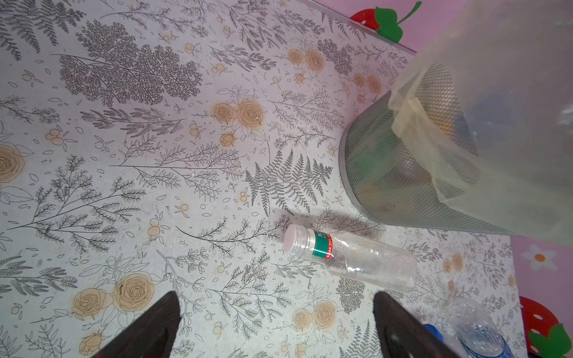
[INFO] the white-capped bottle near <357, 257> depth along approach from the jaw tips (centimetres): 13.3
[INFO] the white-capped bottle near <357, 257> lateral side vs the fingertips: right
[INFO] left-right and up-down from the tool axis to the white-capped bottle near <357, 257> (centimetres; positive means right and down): (10.2, 11.1)
